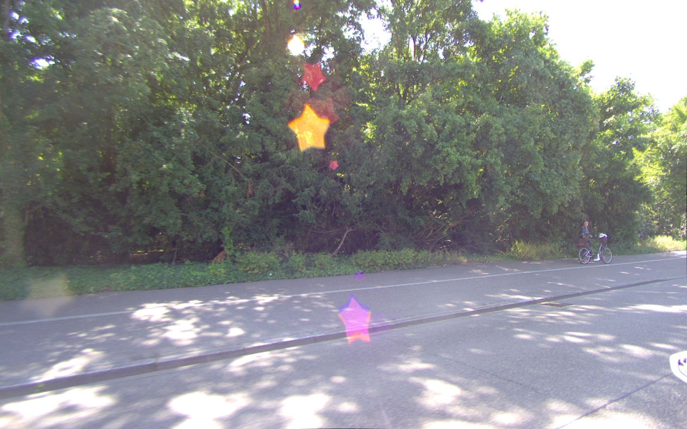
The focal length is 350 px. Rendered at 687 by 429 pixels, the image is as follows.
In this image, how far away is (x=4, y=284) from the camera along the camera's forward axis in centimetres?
689

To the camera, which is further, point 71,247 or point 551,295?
point 71,247

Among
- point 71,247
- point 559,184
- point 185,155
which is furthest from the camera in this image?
point 559,184

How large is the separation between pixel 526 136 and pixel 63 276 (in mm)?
14073

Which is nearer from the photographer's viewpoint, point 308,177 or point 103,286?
point 103,286

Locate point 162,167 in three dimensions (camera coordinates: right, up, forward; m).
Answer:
(-4.27, 1.12, 8.18)

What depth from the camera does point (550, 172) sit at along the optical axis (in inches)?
596

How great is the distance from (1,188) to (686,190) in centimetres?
4471

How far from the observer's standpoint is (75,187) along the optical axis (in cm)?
1027

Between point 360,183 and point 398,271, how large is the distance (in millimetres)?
2870

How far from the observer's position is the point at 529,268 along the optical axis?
1204 centimetres

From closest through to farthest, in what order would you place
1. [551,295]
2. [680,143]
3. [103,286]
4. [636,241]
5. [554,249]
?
[103,286] → [551,295] → [554,249] → [636,241] → [680,143]

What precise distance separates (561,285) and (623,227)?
591 inches

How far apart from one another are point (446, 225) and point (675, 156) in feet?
93.5

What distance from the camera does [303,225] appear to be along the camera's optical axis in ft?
43.1

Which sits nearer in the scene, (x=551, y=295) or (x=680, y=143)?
(x=551, y=295)

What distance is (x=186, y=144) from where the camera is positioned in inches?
347

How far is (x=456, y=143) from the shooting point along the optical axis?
11.5 meters

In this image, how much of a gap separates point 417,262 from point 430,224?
3614mm

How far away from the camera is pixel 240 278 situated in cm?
870

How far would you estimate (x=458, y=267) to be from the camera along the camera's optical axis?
11.9 meters

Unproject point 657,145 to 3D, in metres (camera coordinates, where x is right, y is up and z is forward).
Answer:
(27.35, 6.06, 30.94)

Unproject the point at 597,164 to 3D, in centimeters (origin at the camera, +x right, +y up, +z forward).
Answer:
(1279, 259, 1790)
